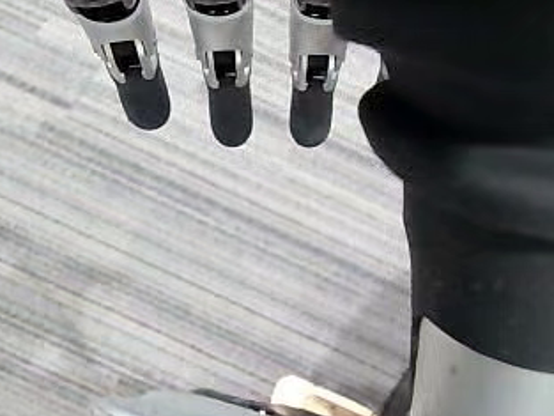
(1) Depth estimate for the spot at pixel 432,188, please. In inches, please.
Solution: 2.4 in or so.
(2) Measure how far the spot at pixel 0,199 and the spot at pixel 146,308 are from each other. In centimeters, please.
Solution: Around 19.9 cm.
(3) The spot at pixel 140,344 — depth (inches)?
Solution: I'd estimate 21.2 in.
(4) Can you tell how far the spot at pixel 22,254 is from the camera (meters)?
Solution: Somewhere near 0.563 m.
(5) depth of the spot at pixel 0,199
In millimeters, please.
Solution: Close to 582 mm.
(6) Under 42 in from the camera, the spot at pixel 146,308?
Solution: Yes.
